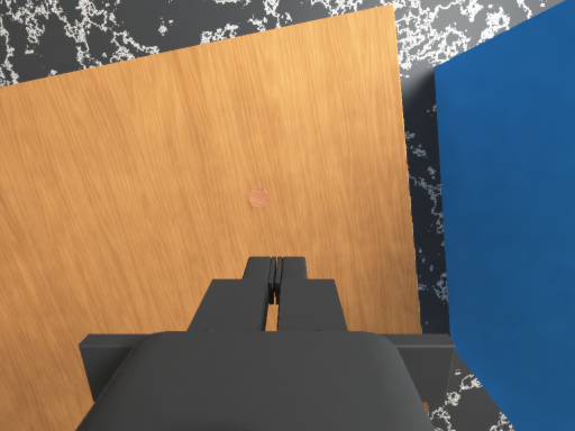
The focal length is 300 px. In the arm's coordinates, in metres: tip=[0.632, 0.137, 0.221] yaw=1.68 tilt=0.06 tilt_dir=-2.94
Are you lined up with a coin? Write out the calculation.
Coin: pixel (258, 198)
Where the gripper would land: (286, 195)
Offset right in the image: about -0.035 m
Offset up in the image: about -0.003 m
Image right, in the arm's axes = (cos(yaw), sin(yaw)) = (cos(1.68), sin(1.68)) = (-0.109, 0.994)
Image up, in the arm's axes = (-sin(yaw), cos(yaw)) = (-0.994, -0.109)
Move = offset right * image right + offset up * image up = -0.035 * (-0.109, 0.994) + (-0.003) * (-0.994, -0.109) = (0.007, -0.034) m
Target = tip + move = (0.632, 0.137) + (0.007, -0.034) = (0.639, 0.103) m
Distance to move = sqrt(0.007^2 + (-0.034)^2) = 0.035 m
Lined up (within 0.02 m)? 0.035 >= 0.02, so no
